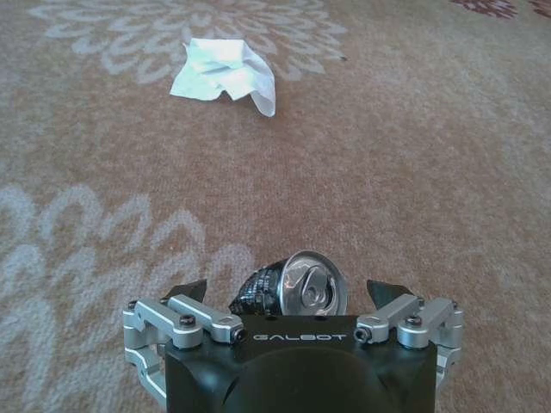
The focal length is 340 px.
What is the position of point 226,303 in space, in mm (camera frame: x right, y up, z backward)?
(-31, -66, -235)

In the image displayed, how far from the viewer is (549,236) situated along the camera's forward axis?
330 millimetres

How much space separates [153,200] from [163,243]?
4.4 cm

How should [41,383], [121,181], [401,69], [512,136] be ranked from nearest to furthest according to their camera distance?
[41,383], [121,181], [512,136], [401,69]

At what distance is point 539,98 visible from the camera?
515mm

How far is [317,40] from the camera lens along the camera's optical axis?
1.684 ft

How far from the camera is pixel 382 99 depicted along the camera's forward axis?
437 millimetres

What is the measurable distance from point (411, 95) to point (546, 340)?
0.33m

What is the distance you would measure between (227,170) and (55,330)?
0.587ft

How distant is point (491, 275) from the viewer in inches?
11.31

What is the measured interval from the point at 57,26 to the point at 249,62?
0.24 meters

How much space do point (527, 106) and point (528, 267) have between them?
1.047 feet

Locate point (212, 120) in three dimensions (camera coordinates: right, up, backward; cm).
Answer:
(-6.2, 9.3, -35.2)

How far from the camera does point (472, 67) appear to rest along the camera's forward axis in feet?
1.79

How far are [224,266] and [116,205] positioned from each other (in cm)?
10.1

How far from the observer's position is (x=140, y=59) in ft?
1.31

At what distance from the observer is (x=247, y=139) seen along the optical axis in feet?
1.12

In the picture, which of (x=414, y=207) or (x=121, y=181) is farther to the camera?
(x=414, y=207)

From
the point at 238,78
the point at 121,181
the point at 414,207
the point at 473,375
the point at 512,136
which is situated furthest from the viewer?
the point at 512,136

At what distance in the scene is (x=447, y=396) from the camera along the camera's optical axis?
0.22 m

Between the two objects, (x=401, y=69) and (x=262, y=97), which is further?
(x=401, y=69)

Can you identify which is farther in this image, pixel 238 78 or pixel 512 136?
pixel 512 136

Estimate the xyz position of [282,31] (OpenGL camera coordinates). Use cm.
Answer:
(1.7, 27.2, -51.1)
